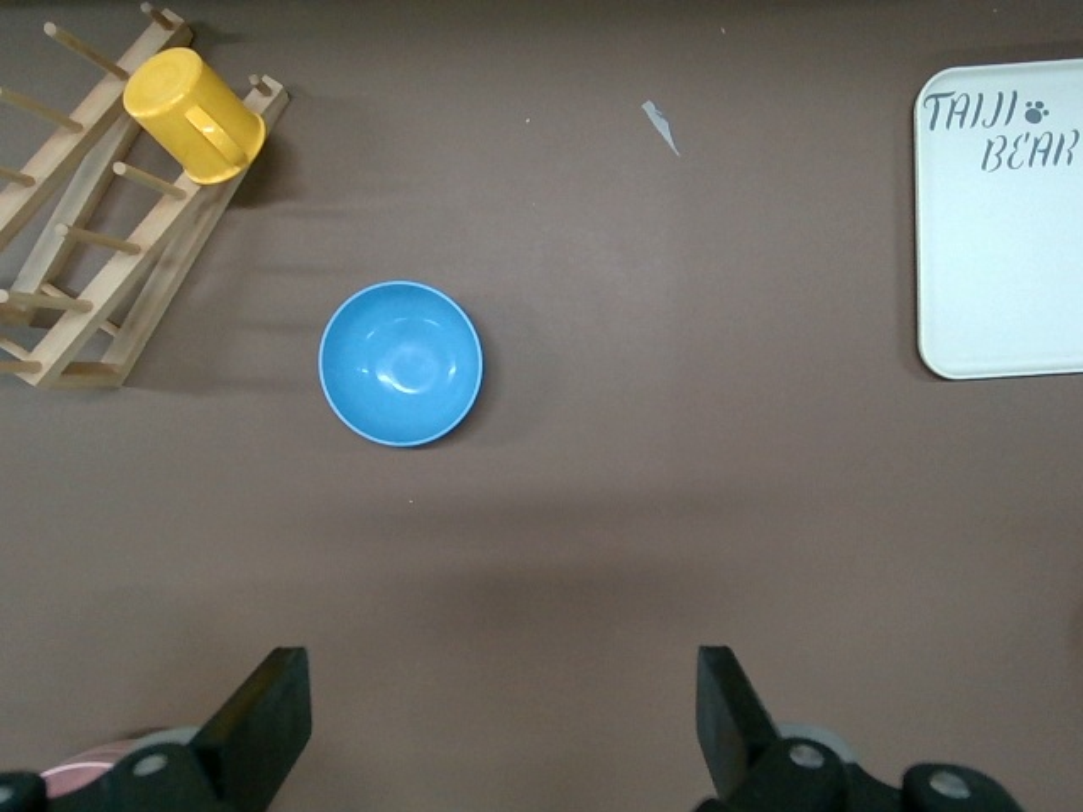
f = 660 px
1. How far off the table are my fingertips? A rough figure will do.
Approximately 0.42 meters.
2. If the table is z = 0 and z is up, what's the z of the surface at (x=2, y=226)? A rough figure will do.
Approximately 0.08 meters.
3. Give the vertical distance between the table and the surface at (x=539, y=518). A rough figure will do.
Approximately 0.00 meters.
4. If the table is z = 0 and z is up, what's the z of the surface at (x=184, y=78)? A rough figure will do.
Approximately 0.11 meters.
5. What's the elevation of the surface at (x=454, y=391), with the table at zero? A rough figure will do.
Approximately 0.02 meters.
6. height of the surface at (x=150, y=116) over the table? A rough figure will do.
Approximately 0.11 meters.
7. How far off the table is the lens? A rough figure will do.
Approximately 0.58 meters.
